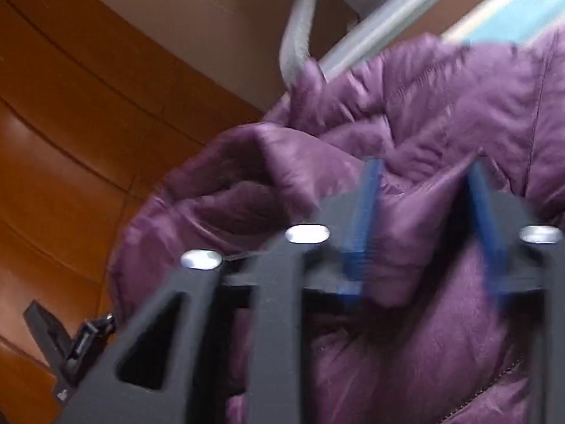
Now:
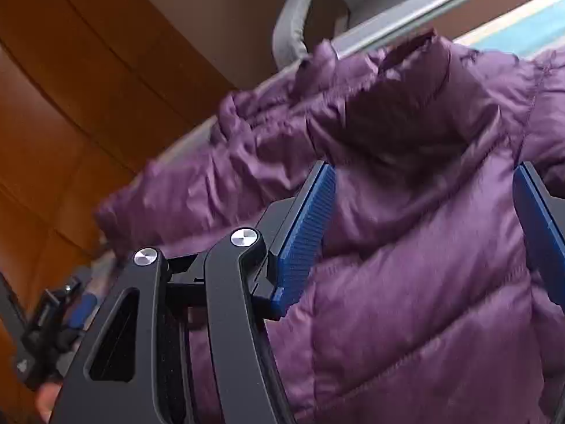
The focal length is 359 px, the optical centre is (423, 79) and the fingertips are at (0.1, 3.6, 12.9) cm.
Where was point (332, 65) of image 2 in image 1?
[318, 90]
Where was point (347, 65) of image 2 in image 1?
[332, 87]
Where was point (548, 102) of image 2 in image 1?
[554, 111]
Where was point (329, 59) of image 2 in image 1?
[315, 83]
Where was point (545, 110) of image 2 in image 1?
[550, 125]
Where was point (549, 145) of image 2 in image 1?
[560, 179]
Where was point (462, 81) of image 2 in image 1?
[449, 93]
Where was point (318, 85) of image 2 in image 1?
[306, 114]
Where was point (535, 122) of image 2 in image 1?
[540, 144]
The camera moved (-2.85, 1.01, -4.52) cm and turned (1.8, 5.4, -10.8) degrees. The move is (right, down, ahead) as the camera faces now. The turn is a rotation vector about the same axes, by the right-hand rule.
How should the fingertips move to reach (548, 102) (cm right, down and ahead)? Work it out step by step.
Match in image 1: (554, 111)
Lens distortion: small
With the camera's turn undone = (554, 111) rotated by (-1.8, -5.4, 10.8) degrees = (508, 142)
Disparity in x = 508 - 548 = -40 px
Pixels from centre = 508 - 423 = 85 px
Depth = (focal length × move right - pixels from centre × move ahead) / disparity = (359 × (-2.85) - 85 × (-4.52)) / (-40) = (-1023.15 - (-384.2)) / (-40) = -638.95 / (-40) = 16.0 cm
Right of the camera ≈ 5.8 cm
Down from the camera ≈ 1.0 cm
Offset = (right, down, depth) - fingertips = (5.8, 1.0, 16.0) - (0.1, 3.6, 12.9) = (5.7, -2.6, 3.1) cm
If I closed now, would that point be between the fingertips? no
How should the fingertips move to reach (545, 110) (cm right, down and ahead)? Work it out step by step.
Match in image 1: (550, 125)
Lens distortion: small
With the camera's turn undone = (550, 125) rotated by (-1.8, -5.4, 10.8) degrees = (502, 154)
Disparity in y = 154 - 110 = 44 px
Pixels from centre = 154 - 79 = 75 px
Depth = (focal length × move down - pixels from centre × move ahead) / disparity = (359 × 1.01 - 75 × (-4.52)) / 44 = (362.59 - (-339)) / 44 = 701.59 / 44 = 15.9 cm
Right of the camera ≈ 5.7 cm
Down from the camera ≈ 1.4 cm
Offset = (right, down, depth) - fingertips = (5.7, 1.4, 15.9) - (0.1, 3.6, 12.9) = (5.6, -2.2, 3.0) cm
If I closed now, would that point be between the fingertips? no
